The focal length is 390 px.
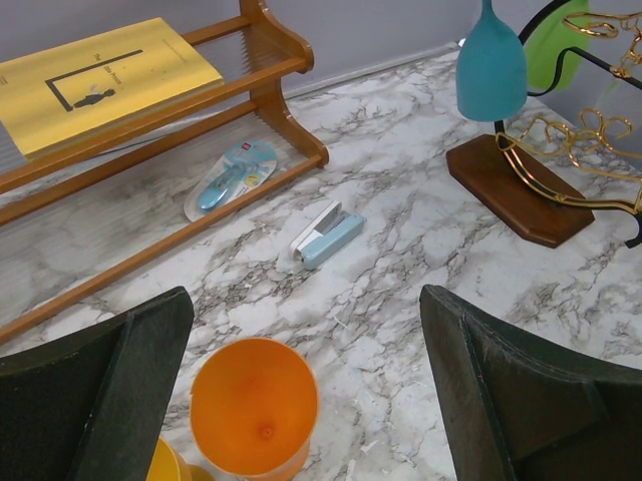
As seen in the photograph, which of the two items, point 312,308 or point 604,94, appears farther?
point 604,94

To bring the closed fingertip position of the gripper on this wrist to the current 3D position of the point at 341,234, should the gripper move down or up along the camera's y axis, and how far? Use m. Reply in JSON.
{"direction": "up", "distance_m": 0.032}

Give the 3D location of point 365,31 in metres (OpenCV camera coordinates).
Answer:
(0.075, -0.393, 0.717)

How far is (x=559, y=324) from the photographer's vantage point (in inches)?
18.41

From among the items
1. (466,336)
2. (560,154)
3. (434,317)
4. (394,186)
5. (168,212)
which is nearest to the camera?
(466,336)

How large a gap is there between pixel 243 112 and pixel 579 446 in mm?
658

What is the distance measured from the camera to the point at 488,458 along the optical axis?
0.300 feet

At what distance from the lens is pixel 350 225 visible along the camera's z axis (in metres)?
0.506

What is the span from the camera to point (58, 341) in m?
0.092

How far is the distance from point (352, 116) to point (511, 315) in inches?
16.12

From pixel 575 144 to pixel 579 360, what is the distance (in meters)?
0.724

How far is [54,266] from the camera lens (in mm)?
479

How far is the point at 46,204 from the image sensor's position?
0.527 m

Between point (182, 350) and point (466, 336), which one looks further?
point (182, 350)

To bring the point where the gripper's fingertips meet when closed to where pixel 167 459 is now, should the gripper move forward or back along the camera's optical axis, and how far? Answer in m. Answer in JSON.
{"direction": "forward", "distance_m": 0.086}

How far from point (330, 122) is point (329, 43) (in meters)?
0.155

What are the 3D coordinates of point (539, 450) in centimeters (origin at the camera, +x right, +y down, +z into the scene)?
(3.9, 3.7, 7.0)

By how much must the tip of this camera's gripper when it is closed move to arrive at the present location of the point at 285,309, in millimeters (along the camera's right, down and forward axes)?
(-39, 56, 313)

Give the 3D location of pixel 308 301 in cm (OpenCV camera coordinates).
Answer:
(-1.9, 6.6, 46.9)

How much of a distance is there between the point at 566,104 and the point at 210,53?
25.54 inches

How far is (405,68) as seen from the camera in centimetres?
77.6

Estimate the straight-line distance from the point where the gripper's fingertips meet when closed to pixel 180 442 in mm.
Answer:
312

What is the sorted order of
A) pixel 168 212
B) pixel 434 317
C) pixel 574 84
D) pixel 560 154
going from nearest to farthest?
pixel 434 317 → pixel 168 212 → pixel 560 154 → pixel 574 84

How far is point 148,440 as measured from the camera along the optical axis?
111 millimetres

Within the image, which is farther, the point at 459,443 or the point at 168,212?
the point at 168,212

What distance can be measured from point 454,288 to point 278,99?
37.1cm

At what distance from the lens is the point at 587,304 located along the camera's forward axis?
485 mm
